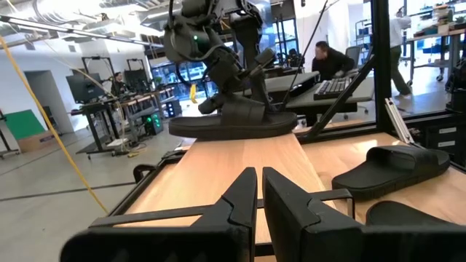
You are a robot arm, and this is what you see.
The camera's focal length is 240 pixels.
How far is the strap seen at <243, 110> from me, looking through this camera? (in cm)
44.9
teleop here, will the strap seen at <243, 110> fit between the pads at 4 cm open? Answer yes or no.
No.
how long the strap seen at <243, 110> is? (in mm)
81
